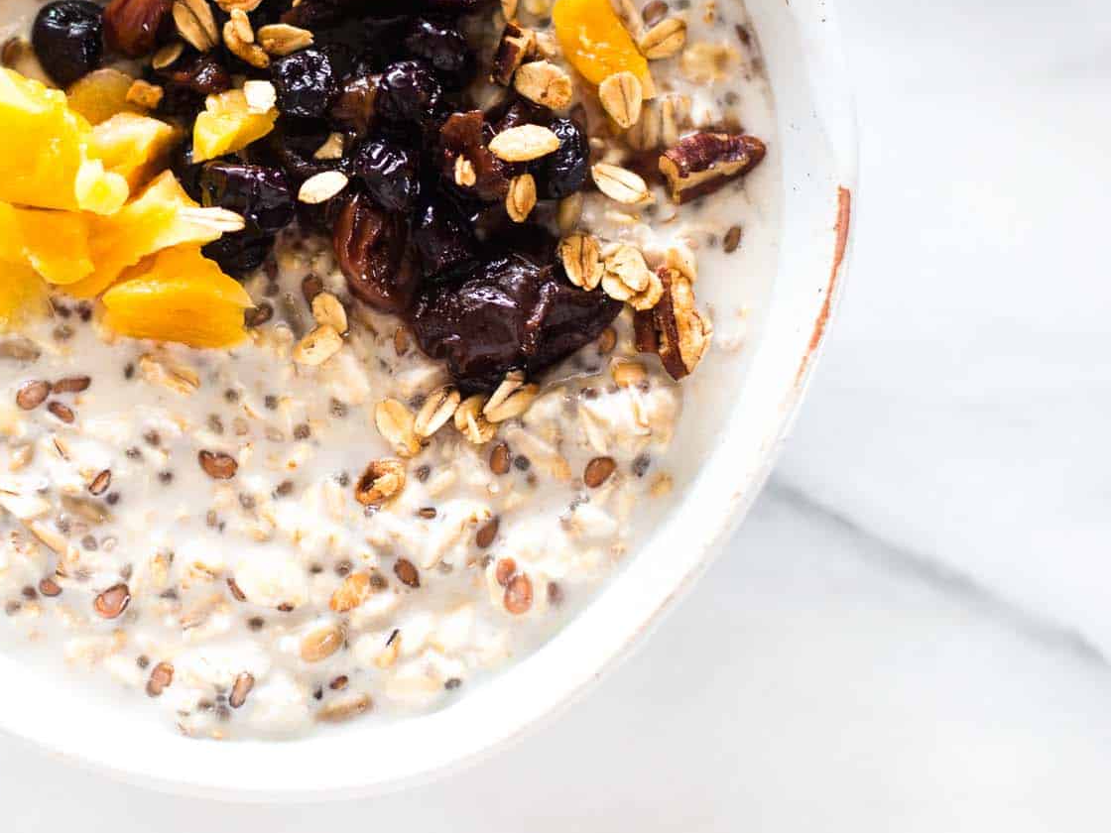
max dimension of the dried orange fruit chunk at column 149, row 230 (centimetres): 2.2
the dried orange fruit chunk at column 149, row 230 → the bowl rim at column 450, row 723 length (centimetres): 7.8
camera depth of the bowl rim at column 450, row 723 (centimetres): 37.6
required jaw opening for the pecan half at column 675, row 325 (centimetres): 0.9
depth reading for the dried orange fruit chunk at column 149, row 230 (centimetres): 36.7
